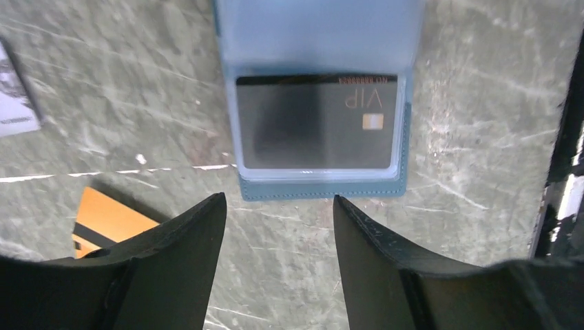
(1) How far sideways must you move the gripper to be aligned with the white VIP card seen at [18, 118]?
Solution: Left 17.7 cm.
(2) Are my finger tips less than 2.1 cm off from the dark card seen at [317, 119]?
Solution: No.
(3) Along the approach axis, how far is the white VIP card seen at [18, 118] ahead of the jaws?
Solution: 6.7 cm.
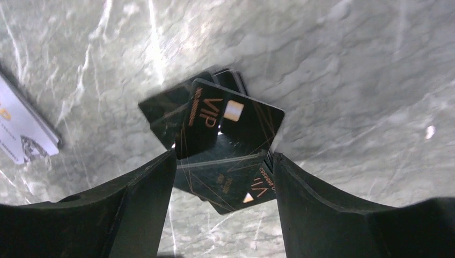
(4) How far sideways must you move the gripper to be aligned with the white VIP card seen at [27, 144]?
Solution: Left 15.6 cm.
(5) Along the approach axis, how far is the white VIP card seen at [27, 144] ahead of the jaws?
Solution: 2.4 cm.
